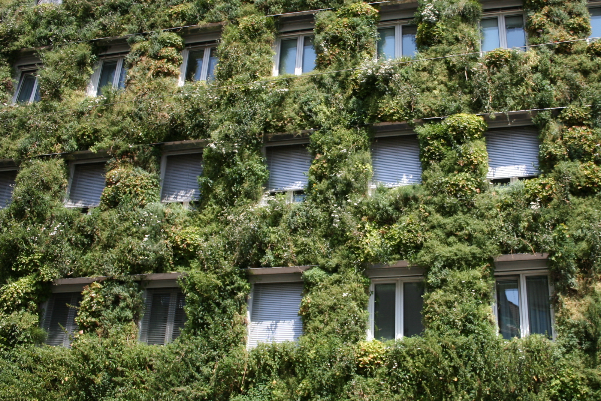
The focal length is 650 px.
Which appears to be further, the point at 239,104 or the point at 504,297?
the point at 239,104

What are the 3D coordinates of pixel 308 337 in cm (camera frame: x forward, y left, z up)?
(1563, -21, -327)

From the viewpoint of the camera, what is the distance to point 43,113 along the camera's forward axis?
21.6 meters

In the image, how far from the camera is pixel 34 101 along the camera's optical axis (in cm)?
2288

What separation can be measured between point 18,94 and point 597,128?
18738mm

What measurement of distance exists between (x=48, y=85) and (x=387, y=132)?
446 inches

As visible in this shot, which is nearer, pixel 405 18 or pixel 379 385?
pixel 379 385

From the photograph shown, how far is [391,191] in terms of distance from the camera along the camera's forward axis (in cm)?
1660

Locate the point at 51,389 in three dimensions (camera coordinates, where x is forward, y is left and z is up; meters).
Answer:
(16.95, 6.17, -4.71)

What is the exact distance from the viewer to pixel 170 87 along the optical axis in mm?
20713

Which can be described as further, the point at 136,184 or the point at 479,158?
the point at 136,184

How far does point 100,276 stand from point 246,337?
4605 mm

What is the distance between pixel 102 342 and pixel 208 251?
350 cm

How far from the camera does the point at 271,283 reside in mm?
17166

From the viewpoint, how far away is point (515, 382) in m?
13.5

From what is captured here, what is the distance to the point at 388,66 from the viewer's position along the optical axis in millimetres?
17866

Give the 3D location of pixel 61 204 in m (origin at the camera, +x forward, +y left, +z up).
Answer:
(20.21, 7.04, -0.13)

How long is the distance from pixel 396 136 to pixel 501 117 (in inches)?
111

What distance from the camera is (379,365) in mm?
14796

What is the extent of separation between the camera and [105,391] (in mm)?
16568

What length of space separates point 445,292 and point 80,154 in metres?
12.1
